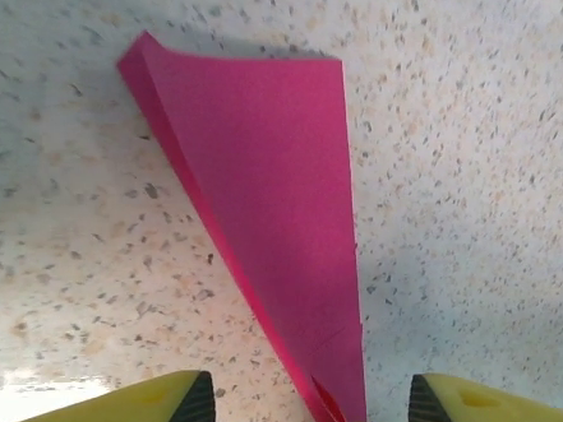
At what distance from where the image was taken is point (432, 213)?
0.212 m

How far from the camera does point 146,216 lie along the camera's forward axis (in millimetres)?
152

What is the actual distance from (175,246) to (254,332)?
44 mm

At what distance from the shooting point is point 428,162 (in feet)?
0.678

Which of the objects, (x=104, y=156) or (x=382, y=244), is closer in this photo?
(x=104, y=156)

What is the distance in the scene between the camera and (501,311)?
0.247 m

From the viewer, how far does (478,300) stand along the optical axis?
237 mm

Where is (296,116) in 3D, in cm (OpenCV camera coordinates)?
(0.5, -3.2, 17.1)

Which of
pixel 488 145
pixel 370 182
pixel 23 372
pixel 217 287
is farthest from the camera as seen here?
pixel 488 145

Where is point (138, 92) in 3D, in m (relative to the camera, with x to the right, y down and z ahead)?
(-0.041, -0.034, 0.145)

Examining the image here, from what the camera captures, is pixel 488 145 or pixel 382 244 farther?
pixel 488 145

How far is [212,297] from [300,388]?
54mm

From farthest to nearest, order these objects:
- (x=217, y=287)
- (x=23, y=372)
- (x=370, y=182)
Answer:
1. (x=370, y=182)
2. (x=217, y=287)
3. (x=23, y=372)

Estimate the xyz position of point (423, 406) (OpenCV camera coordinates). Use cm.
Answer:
(2.5, 3.4, 8.5)

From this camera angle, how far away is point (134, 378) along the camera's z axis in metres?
0.157

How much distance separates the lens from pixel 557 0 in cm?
23.4

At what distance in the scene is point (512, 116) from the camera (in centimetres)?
23.0

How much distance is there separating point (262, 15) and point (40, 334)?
117mm

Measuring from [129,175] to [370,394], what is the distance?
13.6 centimetres

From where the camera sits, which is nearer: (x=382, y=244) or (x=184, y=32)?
(x=184, y=32)

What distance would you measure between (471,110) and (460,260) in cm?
6.8

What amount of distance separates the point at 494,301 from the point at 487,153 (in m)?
0.075

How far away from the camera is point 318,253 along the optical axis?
184mm
